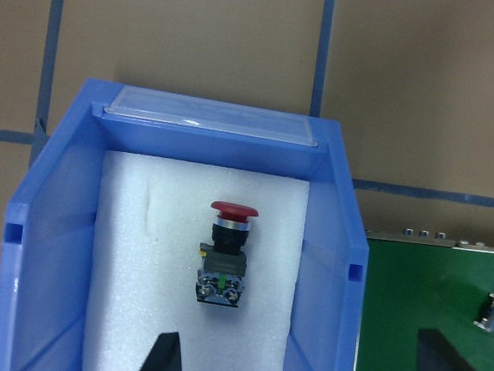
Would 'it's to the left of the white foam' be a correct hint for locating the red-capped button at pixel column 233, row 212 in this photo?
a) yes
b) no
b
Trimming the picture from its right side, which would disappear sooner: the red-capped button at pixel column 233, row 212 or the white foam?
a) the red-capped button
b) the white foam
a
